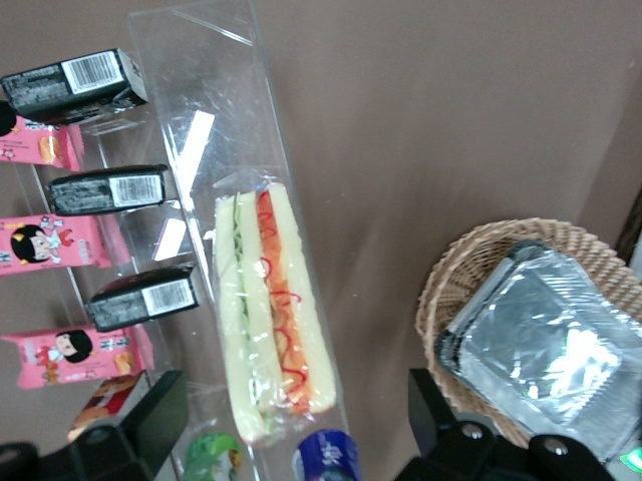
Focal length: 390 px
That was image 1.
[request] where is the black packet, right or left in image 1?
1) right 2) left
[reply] 2) left
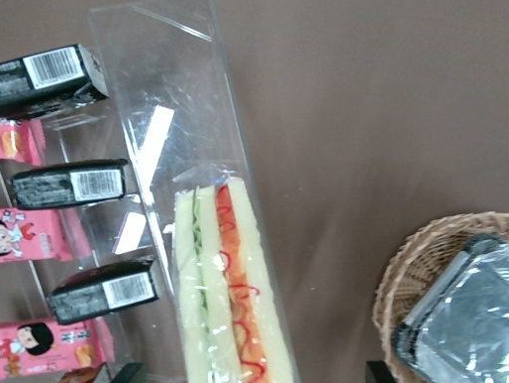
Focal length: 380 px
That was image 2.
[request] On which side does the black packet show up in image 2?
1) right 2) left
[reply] 2) left
